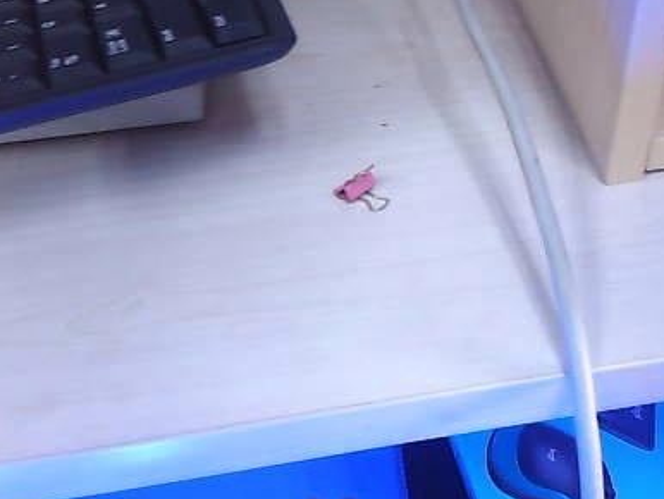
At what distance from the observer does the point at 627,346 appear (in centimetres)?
25.9

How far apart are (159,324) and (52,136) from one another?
0.126m

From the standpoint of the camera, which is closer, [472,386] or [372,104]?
[472,386]

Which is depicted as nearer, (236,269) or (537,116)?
(236,269)

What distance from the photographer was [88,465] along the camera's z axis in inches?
10.26

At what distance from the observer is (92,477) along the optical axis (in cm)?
26.4

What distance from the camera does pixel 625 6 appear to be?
27.4 centimetres

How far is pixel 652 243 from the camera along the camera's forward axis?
0.291 m

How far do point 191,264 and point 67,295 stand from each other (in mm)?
45

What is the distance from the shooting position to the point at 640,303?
27.1cm

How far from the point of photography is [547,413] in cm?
26.4

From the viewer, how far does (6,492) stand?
26.4cm

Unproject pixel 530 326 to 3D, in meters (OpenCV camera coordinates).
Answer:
(0.070, 0.027, 0.272)

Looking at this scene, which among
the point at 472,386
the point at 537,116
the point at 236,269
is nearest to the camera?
the point at 472,386

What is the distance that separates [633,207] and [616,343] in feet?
0.233

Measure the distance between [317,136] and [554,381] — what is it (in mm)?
163

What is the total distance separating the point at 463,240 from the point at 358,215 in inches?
1.76

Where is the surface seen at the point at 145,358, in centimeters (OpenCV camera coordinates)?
(-6.4, 3.7, 28.0)

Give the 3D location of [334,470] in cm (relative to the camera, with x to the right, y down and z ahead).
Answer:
(0.5, 28.4, 102.7)

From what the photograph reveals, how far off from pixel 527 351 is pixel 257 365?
0.302 ft

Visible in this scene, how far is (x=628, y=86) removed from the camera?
285mm

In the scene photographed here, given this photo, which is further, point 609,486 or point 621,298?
point 609,486

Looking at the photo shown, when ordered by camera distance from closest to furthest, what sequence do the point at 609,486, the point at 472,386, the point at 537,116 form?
the point at 472,386, the point at 537,116, the point at 609,486
